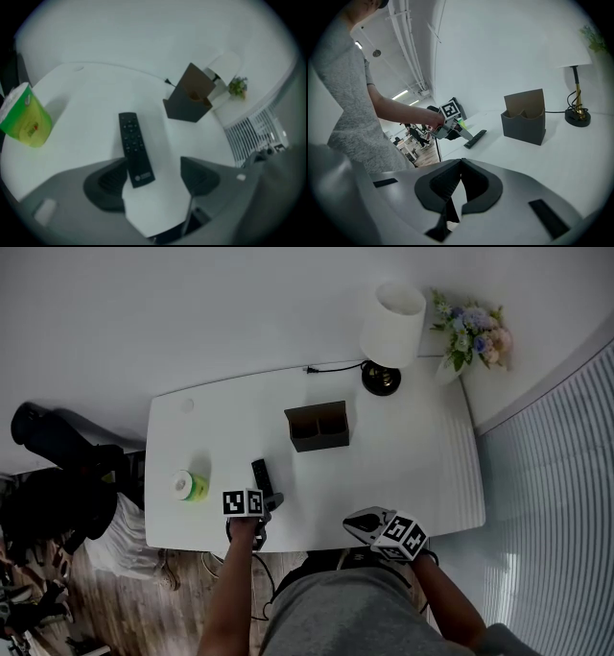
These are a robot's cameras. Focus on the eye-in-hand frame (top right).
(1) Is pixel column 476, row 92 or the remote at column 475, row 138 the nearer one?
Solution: the remote at column 475, row 138
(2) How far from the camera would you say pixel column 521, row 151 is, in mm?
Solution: 191 mm
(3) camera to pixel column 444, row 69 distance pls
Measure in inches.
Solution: 47.5 in
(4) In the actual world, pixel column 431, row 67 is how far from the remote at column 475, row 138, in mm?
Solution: 2602 mm
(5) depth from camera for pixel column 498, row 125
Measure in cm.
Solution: 41.2 cm
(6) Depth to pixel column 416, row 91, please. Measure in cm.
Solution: 385.1 cm
